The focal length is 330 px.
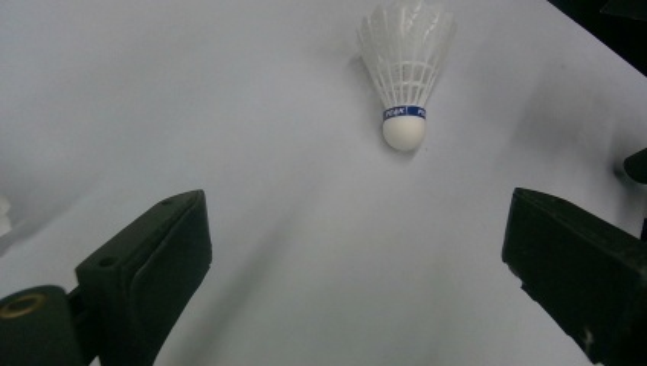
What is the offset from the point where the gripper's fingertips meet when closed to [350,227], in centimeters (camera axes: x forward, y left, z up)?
(6.6, -0.4, -1.8)

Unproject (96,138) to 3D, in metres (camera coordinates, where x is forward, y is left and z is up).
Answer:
(0.160, 0.110, 0.022)

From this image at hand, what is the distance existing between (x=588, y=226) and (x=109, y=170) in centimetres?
17.9

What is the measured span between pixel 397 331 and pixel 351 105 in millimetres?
135

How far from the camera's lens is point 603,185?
254mm

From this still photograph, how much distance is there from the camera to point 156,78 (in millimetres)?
182

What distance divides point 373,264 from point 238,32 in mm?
167

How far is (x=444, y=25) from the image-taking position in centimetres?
19.2

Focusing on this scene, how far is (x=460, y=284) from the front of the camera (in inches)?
7.20

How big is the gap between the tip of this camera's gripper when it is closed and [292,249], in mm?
64

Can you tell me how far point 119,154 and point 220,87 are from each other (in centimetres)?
6.6

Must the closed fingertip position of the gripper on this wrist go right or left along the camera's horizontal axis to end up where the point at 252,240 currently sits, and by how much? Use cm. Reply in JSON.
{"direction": "left", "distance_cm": 4.5}

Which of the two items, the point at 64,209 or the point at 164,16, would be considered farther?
the point at 164,16

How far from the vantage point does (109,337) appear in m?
0.060

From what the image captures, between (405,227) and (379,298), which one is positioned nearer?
(379,298)

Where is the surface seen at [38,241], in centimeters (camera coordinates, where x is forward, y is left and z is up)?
(13.6, 11.7, -2.5)

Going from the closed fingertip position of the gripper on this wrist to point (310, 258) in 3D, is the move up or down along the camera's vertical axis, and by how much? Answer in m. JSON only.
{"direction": "down", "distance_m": 0.031}

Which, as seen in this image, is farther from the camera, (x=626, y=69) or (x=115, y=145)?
(x=626, y=69)

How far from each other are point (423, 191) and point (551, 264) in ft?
0.440

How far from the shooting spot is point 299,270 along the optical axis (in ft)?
0.529

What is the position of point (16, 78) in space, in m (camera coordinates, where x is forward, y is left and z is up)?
(0.161, 0.150, 0.051)

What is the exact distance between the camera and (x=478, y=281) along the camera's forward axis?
0.187m

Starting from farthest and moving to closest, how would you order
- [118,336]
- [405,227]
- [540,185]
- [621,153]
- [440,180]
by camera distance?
[621,153], [540,185], [440,180], [405,227], [118,336]

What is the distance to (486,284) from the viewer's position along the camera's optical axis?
188mm

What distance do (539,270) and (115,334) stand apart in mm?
88

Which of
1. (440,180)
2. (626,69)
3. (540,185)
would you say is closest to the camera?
(440,180)

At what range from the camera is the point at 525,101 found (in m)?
0.268
